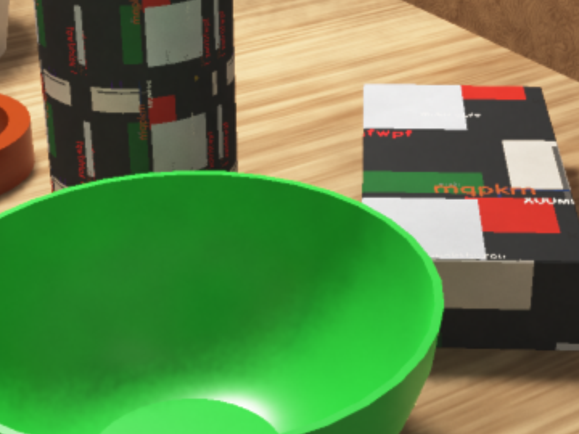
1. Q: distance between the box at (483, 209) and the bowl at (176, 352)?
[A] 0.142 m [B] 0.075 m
A
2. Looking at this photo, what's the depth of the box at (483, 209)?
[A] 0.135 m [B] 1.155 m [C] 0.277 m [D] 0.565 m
D
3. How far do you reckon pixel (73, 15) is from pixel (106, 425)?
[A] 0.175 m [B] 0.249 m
A
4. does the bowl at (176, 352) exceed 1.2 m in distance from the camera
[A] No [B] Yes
A
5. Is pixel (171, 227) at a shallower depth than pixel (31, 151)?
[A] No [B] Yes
B
